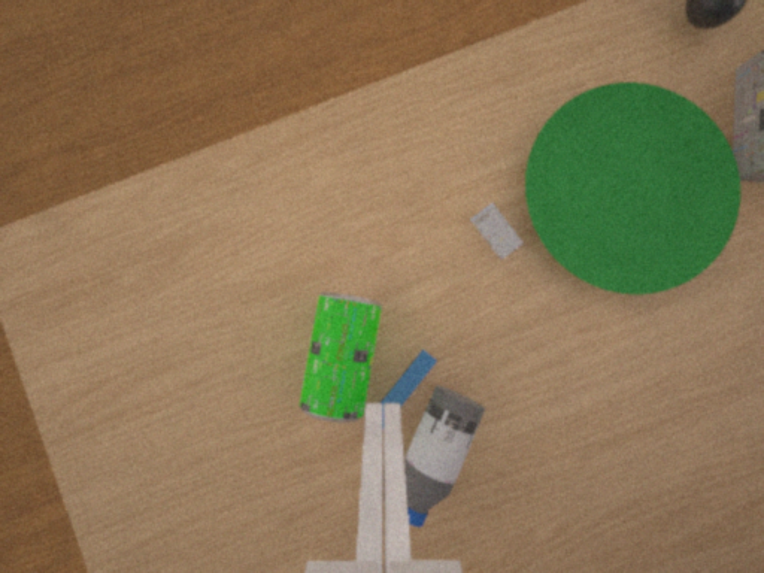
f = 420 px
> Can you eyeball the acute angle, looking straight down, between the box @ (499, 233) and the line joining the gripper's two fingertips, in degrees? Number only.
54
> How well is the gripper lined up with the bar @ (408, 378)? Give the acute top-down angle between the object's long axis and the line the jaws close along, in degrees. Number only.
51
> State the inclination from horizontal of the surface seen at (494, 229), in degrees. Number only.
0
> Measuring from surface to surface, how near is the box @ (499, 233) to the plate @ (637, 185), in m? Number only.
0.017
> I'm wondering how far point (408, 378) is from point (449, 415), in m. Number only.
0.064
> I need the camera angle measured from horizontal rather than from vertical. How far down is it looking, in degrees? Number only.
87
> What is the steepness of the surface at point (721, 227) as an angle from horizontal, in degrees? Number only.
26
